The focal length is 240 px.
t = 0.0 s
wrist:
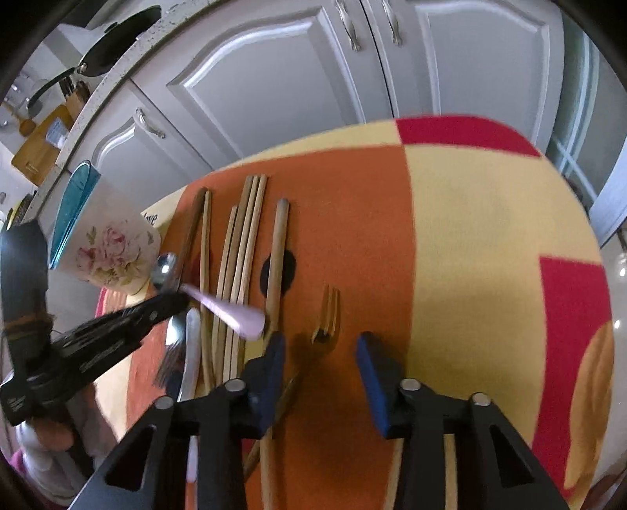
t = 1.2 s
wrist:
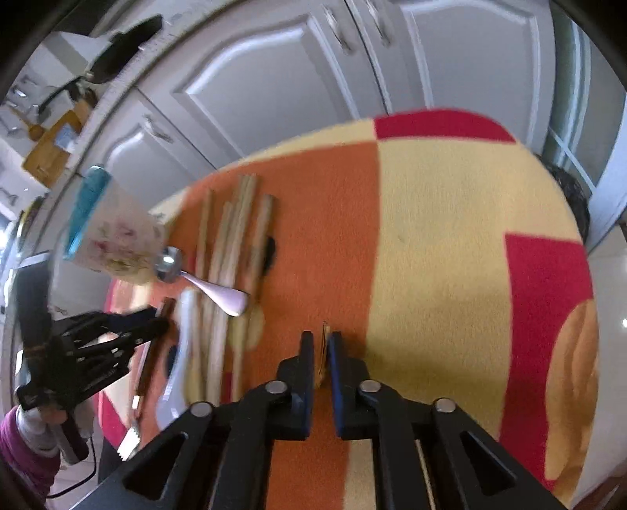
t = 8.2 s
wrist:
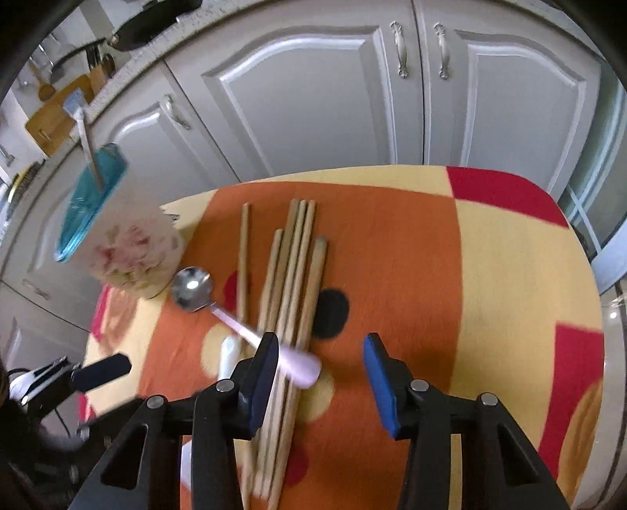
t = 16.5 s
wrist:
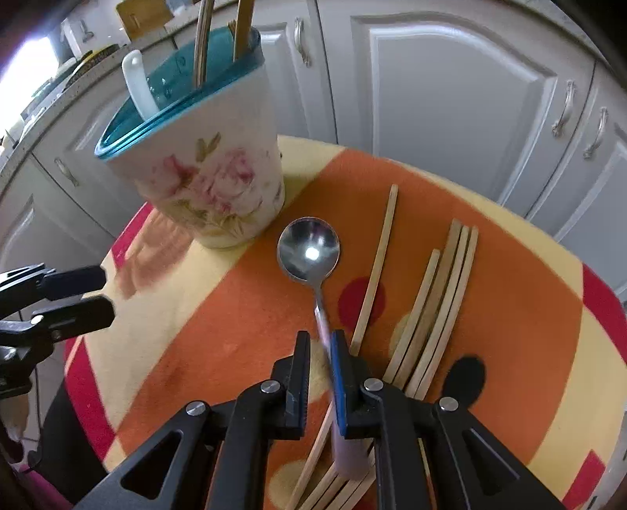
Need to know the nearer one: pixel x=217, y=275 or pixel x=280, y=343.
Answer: Pixel x=280, y=343 is nearer the lens.
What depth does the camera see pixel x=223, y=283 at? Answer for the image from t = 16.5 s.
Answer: Pixel x=223, y=283 sits about 16.4 cm away.
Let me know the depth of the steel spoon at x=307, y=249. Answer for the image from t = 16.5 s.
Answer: Its depth is about 15.4 cm.
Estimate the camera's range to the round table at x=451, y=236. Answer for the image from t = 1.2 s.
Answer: I'd estimate 13.0 cm.
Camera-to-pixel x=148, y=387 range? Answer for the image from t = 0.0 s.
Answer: Somewhere near 16.9 cm.
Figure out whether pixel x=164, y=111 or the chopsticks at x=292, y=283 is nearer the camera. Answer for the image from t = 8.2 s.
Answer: The chopsticks at x=292, y=283.
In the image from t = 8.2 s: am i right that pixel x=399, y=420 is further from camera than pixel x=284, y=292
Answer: nope
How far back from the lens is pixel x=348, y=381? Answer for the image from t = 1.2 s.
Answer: Estimated at 8.3 cm.
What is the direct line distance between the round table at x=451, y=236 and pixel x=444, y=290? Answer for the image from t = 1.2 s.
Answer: Around 3.6 cm.
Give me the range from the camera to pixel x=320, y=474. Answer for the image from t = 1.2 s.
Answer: About 10.6 cm from the camera.
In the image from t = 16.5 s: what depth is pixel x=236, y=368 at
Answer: It's roughly 13.6 cm from the lens.
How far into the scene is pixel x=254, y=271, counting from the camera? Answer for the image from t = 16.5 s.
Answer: Looks like 16.4 cm.
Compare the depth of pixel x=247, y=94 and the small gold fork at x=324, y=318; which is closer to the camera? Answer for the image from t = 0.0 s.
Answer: The small gold fork at x=324, y=318 sits closer.
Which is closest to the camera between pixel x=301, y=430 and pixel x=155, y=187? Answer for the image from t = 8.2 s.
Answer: Pixel x=301, y=430 is closer to the camera.
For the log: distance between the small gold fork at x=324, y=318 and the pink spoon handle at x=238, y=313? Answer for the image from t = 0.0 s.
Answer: roughly 5.6 cm
